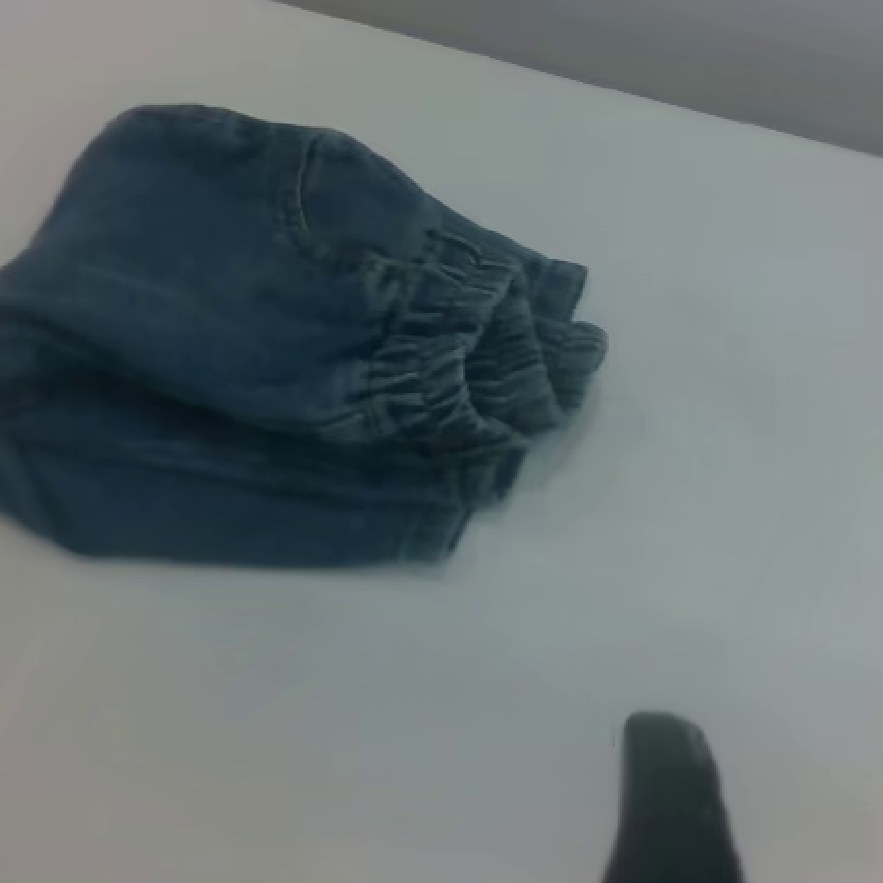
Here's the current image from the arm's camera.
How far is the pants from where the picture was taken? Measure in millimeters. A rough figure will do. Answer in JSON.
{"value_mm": 479}
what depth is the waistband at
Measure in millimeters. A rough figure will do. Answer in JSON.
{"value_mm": 487}
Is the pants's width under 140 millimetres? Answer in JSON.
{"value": false}
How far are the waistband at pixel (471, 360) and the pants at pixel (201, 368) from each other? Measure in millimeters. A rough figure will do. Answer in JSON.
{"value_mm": 109}
